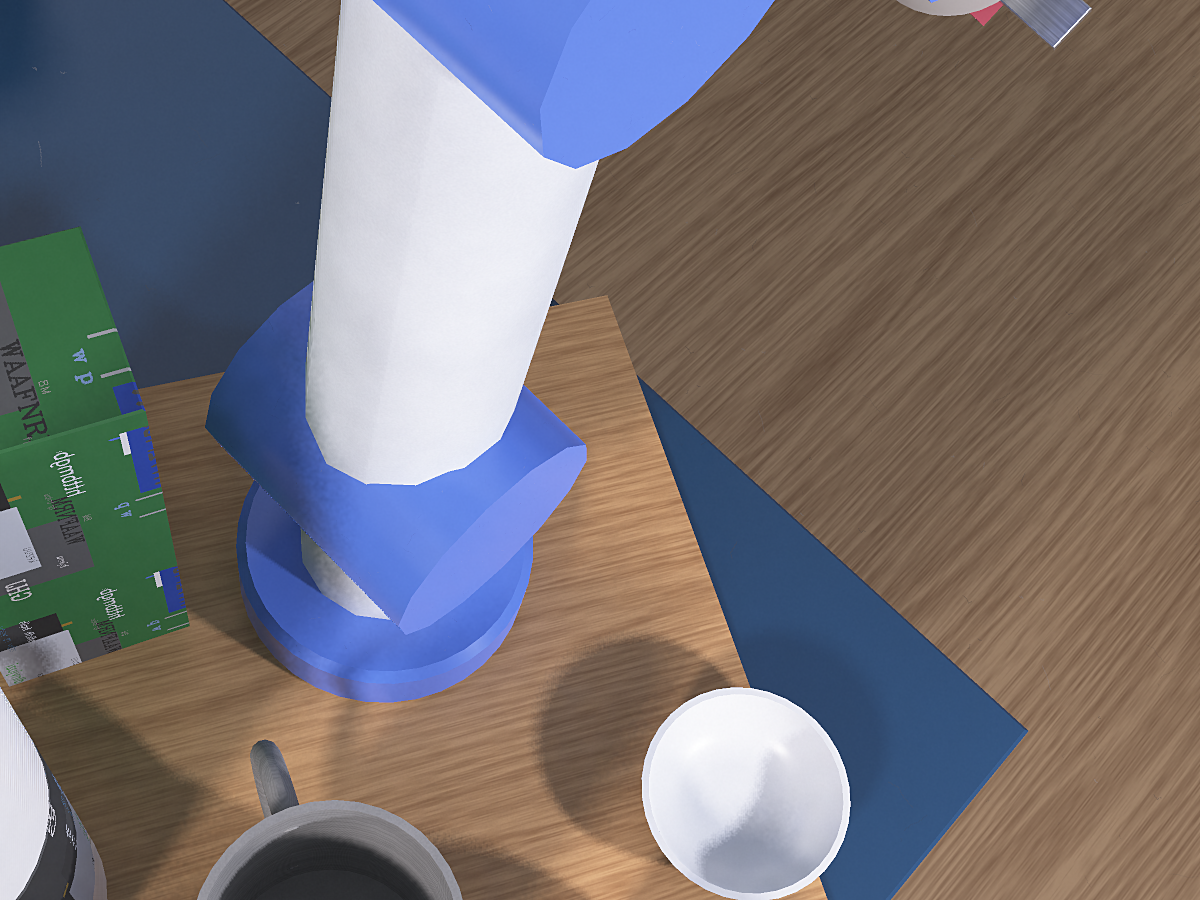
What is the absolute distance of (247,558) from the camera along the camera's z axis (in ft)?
2.120

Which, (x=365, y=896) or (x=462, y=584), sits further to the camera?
(x=365, y=896)

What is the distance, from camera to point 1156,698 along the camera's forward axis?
1.509 metres

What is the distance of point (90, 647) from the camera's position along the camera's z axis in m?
0.641

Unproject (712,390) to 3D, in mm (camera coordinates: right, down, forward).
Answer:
(112, -59, 1572)

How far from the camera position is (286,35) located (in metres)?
1.670

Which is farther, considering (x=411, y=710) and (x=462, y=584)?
(x=411, y=710)

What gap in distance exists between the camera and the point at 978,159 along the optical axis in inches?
69.01

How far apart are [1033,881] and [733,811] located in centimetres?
84.8

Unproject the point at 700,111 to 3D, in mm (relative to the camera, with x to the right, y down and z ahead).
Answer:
(109, -367, 1717)

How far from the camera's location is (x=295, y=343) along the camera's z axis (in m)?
0.540

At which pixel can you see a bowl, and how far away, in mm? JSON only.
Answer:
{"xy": [745, 794], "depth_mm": 671}

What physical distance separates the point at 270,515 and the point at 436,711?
0.108m

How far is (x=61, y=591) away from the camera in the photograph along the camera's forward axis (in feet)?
1.900

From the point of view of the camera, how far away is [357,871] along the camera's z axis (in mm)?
627

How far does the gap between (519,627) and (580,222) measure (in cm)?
99.1

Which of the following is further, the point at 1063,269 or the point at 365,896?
the point at 1063,269

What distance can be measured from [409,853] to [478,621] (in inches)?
4.71
